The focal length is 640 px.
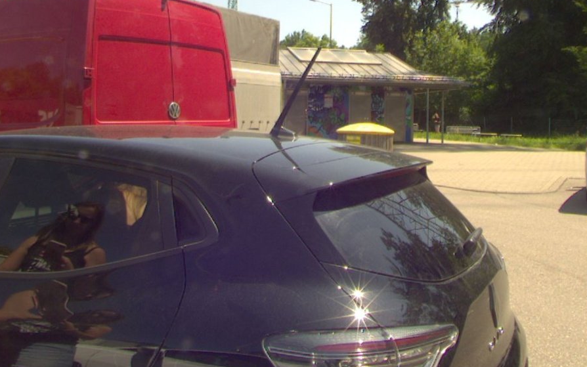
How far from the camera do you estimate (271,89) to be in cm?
929

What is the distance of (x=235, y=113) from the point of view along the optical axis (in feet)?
20.3

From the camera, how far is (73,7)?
16.1ft

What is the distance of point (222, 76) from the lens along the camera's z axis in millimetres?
6023

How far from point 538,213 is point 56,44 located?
7.99 m

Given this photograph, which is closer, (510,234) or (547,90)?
(510,234)

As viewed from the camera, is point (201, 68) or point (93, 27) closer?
point (93, 27)

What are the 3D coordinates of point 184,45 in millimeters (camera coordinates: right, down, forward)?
(-962, -1168, 5560)

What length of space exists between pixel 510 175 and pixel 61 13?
45.2 ft

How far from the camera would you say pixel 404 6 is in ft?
203

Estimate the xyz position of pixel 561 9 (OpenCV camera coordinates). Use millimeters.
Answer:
(21053, -13182, 50046)

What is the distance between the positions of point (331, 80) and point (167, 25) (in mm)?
22276

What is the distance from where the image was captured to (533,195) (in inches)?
499

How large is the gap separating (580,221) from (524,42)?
43656mm

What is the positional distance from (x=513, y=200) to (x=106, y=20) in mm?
9046

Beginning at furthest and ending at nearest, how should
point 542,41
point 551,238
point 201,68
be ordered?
point 542,41 → point 551,238 → point 201,68

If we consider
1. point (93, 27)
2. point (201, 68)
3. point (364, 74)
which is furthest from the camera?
point (364, 74)

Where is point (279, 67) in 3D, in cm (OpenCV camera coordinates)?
(-21, -167, 948)

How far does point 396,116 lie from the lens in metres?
30.4

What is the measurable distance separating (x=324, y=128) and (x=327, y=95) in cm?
146

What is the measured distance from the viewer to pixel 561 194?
1277cm

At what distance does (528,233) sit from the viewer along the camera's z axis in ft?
28.2

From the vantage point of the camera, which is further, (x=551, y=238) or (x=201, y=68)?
(x=551, y=238)
